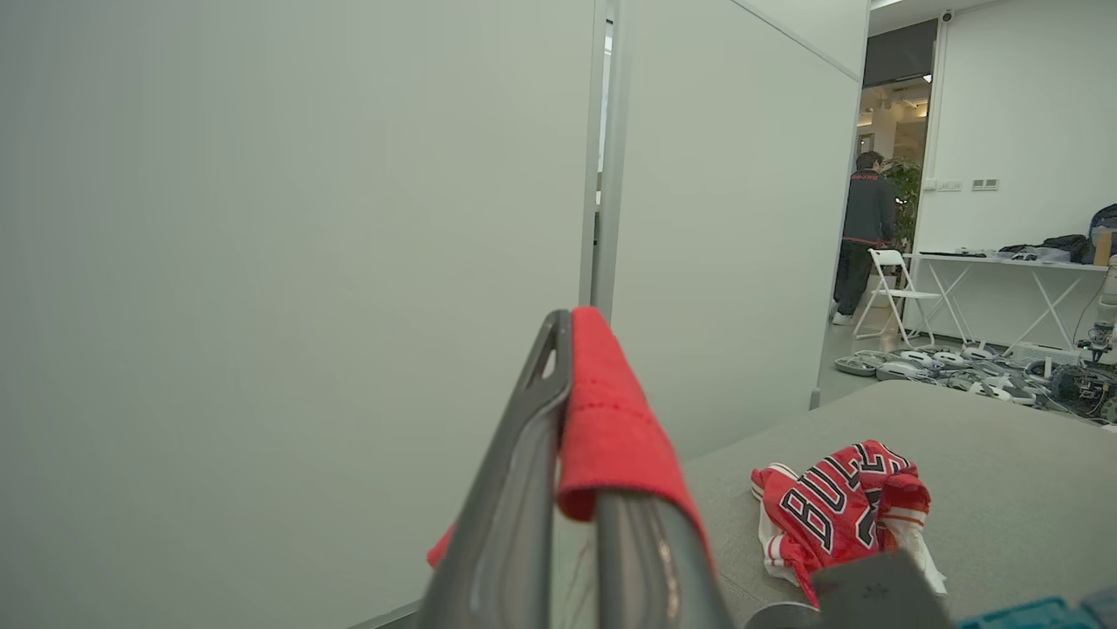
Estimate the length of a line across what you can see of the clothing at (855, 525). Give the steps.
Real size: about 17.4 cm
Endpoints: (760, 542), (926, 513)
Apparent size = sqrt((926 - 760)^2 + (542 - 513)^2) = 169 px
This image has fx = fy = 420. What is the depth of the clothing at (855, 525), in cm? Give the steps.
Distance = focal length * real size / apparent size = 420 * 17.4 / 169 = 43.2 cm
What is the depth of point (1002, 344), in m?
2.73
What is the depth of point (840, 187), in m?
1.25
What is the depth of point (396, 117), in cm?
57.7
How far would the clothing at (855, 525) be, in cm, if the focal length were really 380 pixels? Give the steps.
Distance = focal length * real size / apparent size = 380 * 17.4 / 169 = 39.1 cm
